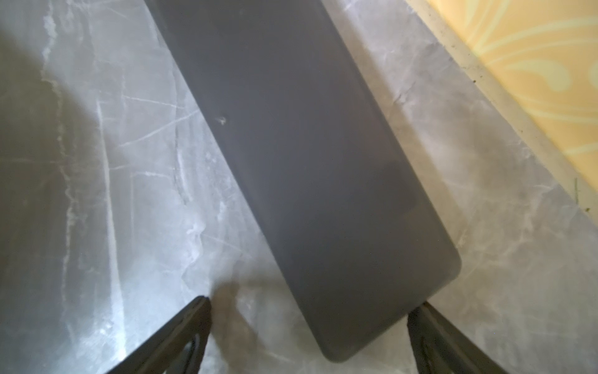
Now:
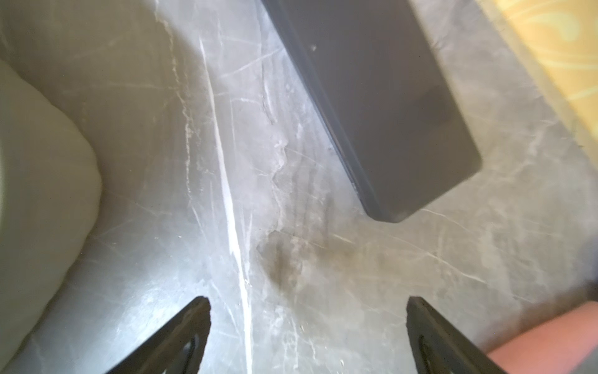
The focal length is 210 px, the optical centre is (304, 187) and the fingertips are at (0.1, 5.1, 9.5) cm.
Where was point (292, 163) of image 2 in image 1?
[210, 254]
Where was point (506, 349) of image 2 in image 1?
out of view
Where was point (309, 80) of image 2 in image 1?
[227, 155]
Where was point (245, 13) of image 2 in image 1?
[158, 70]
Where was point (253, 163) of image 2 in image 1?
[157, 256]
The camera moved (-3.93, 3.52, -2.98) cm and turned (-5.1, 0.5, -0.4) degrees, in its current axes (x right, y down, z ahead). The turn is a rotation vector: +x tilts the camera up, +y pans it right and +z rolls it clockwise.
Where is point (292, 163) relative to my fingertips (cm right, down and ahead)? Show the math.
Same point in image 1: (210, 254)
Lens distortion: small
With the camera's turn undone = (210, 254) rotated by (5.1, -0.5, 0.4) degrees = (210, 233)
Parallax in x = 210 − 292 = -82 px
Pixels from centre = 210 − 304 = -94 px
Depth = (focal length × move right − pixels from centre × move ahead) / parallax = (210 × (-3.93) − (-94) × (-2.98)) / (-82) = (-825.3 − 280.12) / (-82) = -1105.42 / (-82) = 13.5 cm
Right of the camera = (x − centre x) × depth / focal length = (292 − 304) × 13.5 / 210 = -0.8 cm
Down from the camera = (y − centre y) × depth / focal length = (163 − 187) × 13.5 / 210 = -1.5 cm
Offset = (right, down, depth) − fingertips = (-0.8, -1.5, 13.5) − (0.1, 5.1, 9.5) = (-0.9, -6.6, 4.0) cm
If I closed now, would that point be between the fingertips? no
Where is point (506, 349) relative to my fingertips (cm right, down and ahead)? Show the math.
Same point in image 1: out of view, so can't triangulate
Estimated depth ≈ 13.8 cm
Right of the camera ≈ 13.3 cm
Down from the camera ≈ 9.9 cm
Offset = (right, down, depth) − fingertips = (13.3, 9.9, 13.8) − (0.1, 5.1, 9.5) = (13.2, 4.8, 4.3) cm
If I closed now, would that point be between the fingertips? no
